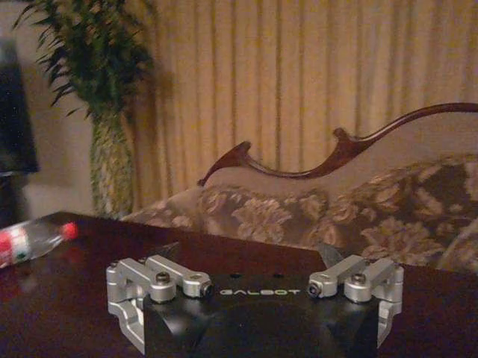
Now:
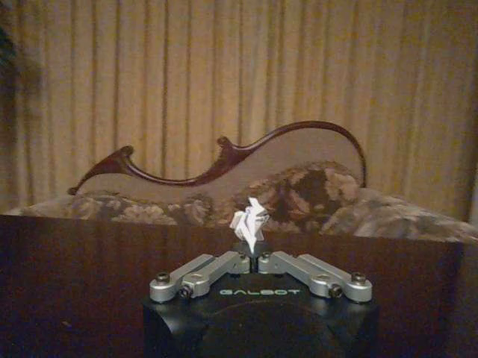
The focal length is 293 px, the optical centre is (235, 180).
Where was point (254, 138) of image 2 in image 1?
[374, 128]
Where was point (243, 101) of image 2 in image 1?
[362, 85]
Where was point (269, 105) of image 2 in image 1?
[393, 86]
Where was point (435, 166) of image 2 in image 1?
out of view
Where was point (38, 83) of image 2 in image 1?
[171, 88]
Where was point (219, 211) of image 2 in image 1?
[335, 207]
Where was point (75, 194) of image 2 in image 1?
[203, 185]
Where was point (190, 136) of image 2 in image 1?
[304, 126]
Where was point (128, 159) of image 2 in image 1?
[247, 154]
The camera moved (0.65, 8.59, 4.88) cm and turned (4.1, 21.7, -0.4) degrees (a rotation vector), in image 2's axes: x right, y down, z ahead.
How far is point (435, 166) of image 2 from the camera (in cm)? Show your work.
Same point in image 1: out of view, so can't triangulate
Depth by eye ≈ 213.3 cm
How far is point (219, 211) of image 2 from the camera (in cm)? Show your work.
Same point in image 1: (335, 207)
Lens distortion: small
Corrected for the turn = (335, 207) rotated by (-4.1, -21.7, 0.4) degrees = (220, 227)
Parallax in y = 227 - 211 = 16 px
Pixels from centre = 227 - 180 = 47 px
Depth = (focal length × move down - pixels from centre × move ahead) / parallax = (293 × 8.59 - 47 × 4.88) / 16 = (2516.87 - 229.36) / 16 = 2287.51 / 16 = 143.0 cm
